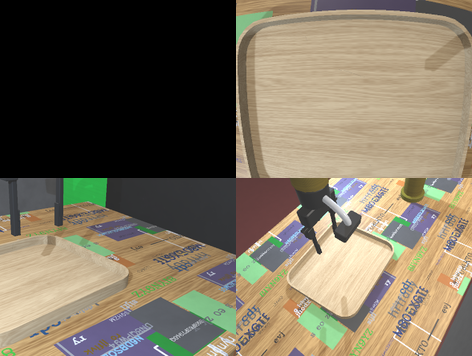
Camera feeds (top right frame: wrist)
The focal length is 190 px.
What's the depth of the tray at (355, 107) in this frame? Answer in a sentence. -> From the look of it, the tray at (355, 107) is 21.1 centimeters from the camera.
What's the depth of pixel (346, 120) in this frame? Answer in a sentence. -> From the look of it, pixel (346, 120) is 21.3 centimeters from the camera.
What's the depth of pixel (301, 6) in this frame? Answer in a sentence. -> From the look of it, pixel (301, 6) is 20.9 centimeters from the camera.
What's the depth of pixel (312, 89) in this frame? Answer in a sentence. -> From the look of it, pixel (312, 89) is 21.3 centimeters from the camera.
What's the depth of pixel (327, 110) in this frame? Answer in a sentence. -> From the look of it, pixel (327, 110) is 21.4 centimeters from the camera.
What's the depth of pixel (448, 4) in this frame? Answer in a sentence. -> From the look of it, pixel (448, 4) is 19.7 centimeters from the camera.
